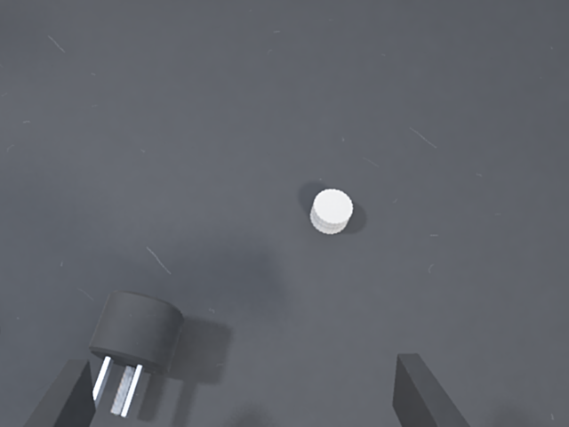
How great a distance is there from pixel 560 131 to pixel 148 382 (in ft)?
0.861

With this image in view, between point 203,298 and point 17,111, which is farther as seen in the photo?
point 17,111

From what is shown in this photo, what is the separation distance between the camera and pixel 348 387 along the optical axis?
200mm

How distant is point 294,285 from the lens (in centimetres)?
21.9

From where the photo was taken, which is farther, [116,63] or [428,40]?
[428,40]

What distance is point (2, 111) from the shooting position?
24.8 cm

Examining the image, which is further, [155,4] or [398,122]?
[155,4]

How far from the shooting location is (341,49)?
0.293 metres

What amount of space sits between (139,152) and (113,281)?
7.4 cm

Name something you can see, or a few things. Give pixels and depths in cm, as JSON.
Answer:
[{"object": "cap", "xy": [331, 211], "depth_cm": 22.5}, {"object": "plug", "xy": [134, 342], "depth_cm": 16.4}]

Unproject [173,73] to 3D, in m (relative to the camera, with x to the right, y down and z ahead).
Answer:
(-0.067, -0.085, 0.272)

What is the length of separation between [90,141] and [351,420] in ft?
0.626

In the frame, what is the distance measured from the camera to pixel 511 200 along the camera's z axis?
253 mm

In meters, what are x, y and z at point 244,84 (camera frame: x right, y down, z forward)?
(-0.024, -0.077, 0.273)

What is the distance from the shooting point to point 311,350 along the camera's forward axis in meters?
0.206

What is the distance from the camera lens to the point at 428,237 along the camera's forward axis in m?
0.238

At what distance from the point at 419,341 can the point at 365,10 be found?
218 millimetres

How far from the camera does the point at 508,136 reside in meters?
0.273
